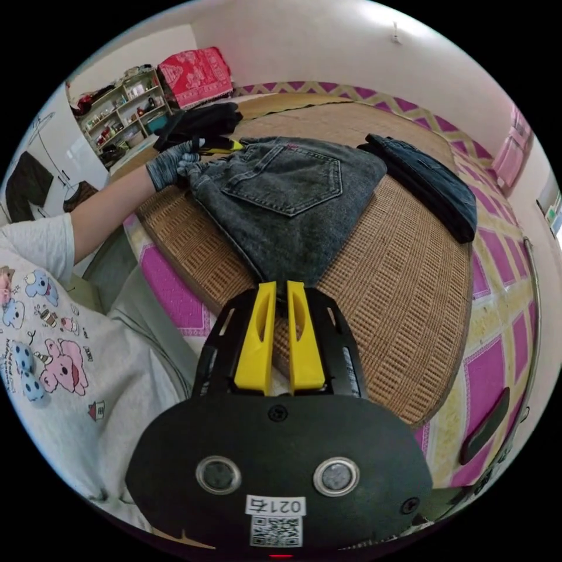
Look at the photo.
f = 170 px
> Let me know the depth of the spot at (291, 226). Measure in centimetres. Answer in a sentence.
The spot at (291, 226) has a depth from the camera of 20.1 centimeters.
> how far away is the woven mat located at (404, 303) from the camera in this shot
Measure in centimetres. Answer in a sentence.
The range from the camera to the woven mat located at (404, 303) is 17.8 centimeters.
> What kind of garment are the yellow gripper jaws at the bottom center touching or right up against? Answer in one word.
Jeans
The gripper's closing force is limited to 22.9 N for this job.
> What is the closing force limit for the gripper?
The closing force limit is 22.9 N.
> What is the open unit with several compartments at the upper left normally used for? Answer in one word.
Storage
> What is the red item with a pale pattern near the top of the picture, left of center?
A red patterned cloth
